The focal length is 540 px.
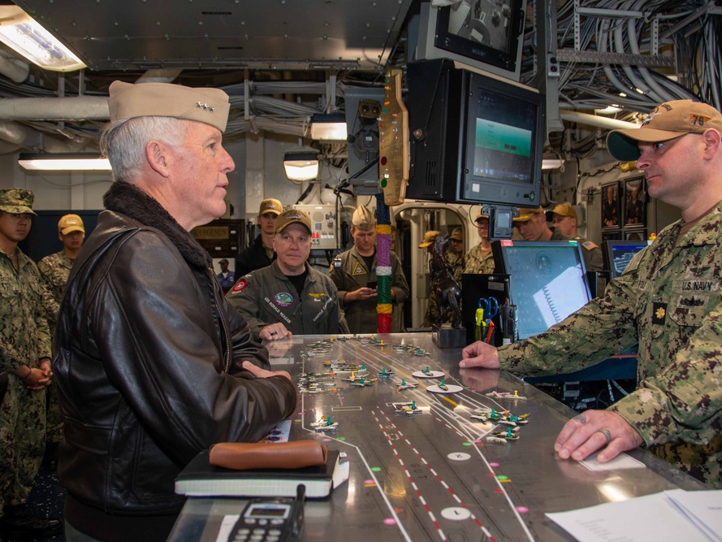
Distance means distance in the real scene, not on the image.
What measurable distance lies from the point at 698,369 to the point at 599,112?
5437 millimetres

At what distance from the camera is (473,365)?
2.02m

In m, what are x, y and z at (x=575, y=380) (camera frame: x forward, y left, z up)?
(2.41, -0.95, -0.49)

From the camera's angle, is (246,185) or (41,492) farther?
(246,185)

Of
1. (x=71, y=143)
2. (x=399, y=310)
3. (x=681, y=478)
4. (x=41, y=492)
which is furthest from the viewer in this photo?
(x=71, y=143)

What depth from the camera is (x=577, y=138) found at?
7.41m

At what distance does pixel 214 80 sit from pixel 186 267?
5.52 metres

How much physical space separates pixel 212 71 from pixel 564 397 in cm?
480

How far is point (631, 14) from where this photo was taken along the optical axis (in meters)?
3.50

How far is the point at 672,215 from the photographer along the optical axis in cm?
567

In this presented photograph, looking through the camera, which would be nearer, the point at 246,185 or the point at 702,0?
the point at 702,0

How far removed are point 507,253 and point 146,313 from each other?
2010mm

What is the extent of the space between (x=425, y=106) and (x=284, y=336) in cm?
139

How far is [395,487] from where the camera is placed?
3.41ft

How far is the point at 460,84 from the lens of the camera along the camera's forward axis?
266 cm

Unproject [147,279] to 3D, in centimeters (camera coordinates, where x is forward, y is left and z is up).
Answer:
(115, 45, -2)

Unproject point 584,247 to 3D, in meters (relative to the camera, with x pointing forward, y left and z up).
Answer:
(4.51, -1.86, 0.20)

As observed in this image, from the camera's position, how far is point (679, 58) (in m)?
3.96

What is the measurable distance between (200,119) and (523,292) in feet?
6.08

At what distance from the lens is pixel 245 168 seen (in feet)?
27.6

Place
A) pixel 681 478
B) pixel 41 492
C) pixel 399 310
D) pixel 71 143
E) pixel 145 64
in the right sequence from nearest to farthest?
pixel 681 478
pixel 145 64
pixel 41 492
pixel 399 310
pixel 71 143

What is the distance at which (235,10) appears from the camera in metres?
2.75
